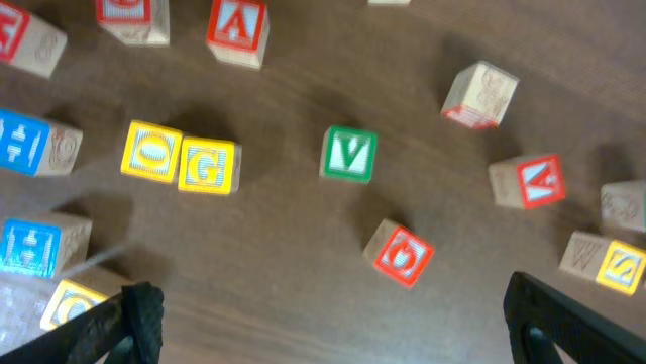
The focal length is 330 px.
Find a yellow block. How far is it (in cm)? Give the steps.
Location: (151, 153)
Edges: (146, 178), (157, 125)
Apparent span = sqrt((157 - 146)**2 + (178 - 125)**2) = 54 px
True span ~ 3.3 cm
Depth = focal length * true span / apparent span = 330 * 3.3 / 54 = 20.2 cm
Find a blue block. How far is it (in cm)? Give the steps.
Location: (30, 243)
Edges: (24, 274), (33, 223)
Apparent span = sqrt((33 - 24)**2 + (274 - 223)**2) = 52 px
True span ~ 3.1 cm
Depth = focal length * true span / apparent span = 330 * 3.1 / 52 = 19.7 cm
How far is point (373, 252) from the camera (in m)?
0.22
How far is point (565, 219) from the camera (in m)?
0.26
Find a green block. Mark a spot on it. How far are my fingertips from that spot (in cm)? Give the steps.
Where the fingertips would meet: at (320, 298), depth ~ 9.5 cm
Green block: at (348, 155), depth ~ 20.2 cm
Ahead = object depth - fingertip depth = 20.2 - 9.5 = 10.7 cm
Right of the fingertips ~ 1.6 cm
Down from the fingertips ~ -5.0 cm
Straight-line distance = sqrt(ahead**2 + right**2 + down**2) = sqrt(10.7**2 + 1.6**2 + (-5.0)**2) = 11.9 cm
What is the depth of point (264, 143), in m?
0.23
